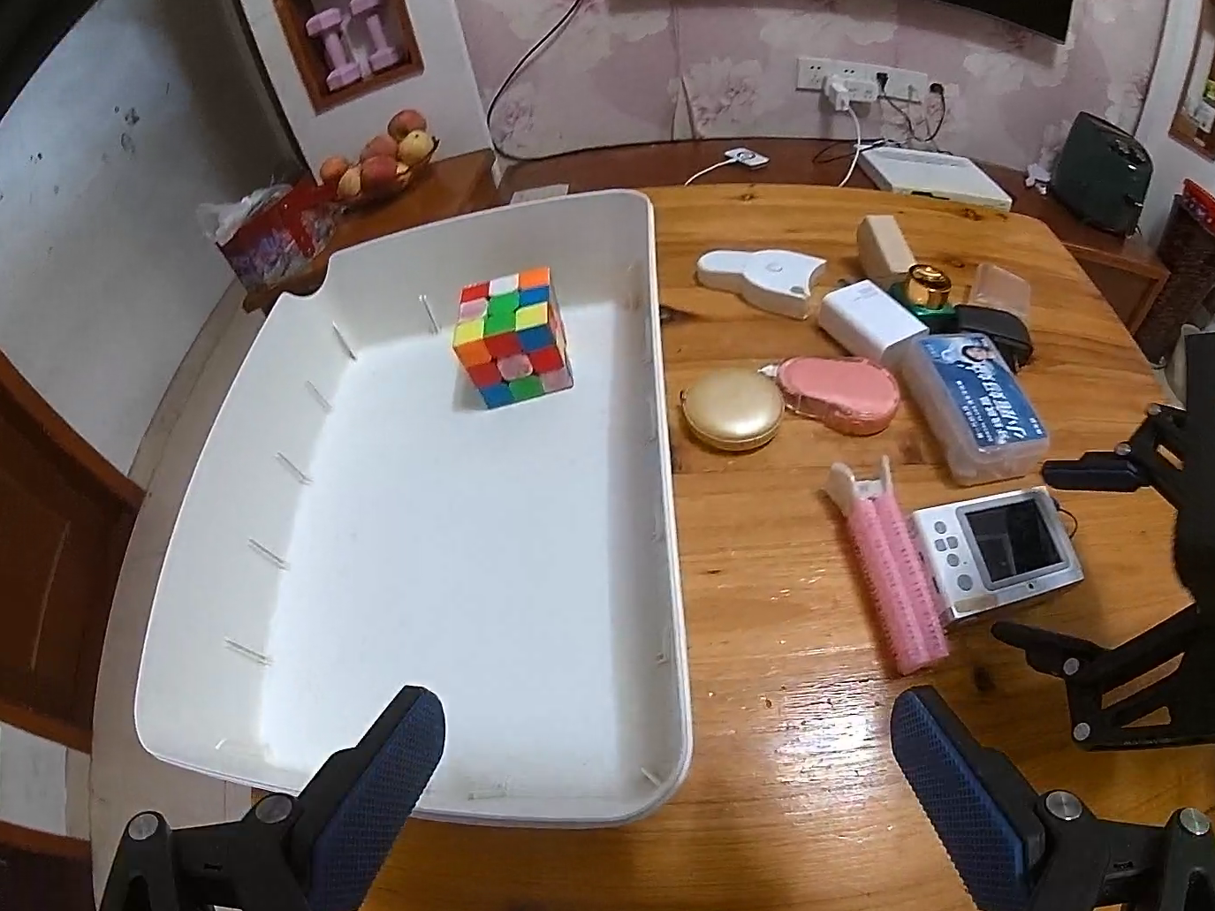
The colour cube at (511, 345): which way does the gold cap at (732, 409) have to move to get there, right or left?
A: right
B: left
B
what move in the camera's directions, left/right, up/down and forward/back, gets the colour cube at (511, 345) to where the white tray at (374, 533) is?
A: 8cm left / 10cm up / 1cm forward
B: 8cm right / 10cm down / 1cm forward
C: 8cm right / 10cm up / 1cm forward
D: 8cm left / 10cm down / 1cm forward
D
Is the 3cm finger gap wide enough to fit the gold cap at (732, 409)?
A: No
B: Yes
A
